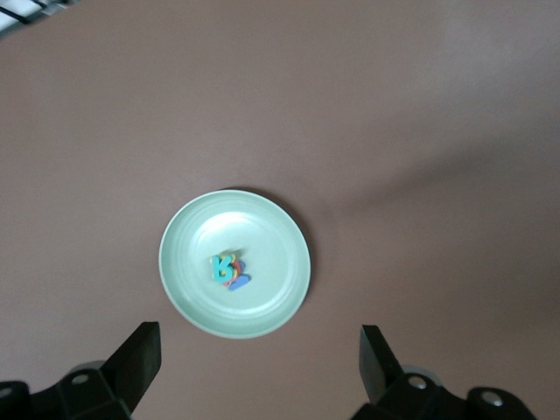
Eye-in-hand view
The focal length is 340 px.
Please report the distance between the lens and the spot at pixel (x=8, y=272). Measured from the camera, the spot at pixel (x=8, y=272) is 504 mm away.
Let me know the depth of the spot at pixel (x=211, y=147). The distance from the camera to the spot at pixel (x=211, y=147) comes out to 439 mm.
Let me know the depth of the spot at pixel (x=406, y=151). The distance from the camera to the spot at pixel (x=406, y=151) comes out to 415 mm.
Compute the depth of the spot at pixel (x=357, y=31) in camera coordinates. The spot at pixel (x=357, y=31) appears at a camera distance of 398 mm.
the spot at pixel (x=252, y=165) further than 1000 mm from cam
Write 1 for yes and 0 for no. 0
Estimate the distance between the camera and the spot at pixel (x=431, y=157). Relative to the camera, the spot at pixel (x=431, y=157) sits at a depth of 412 mm.
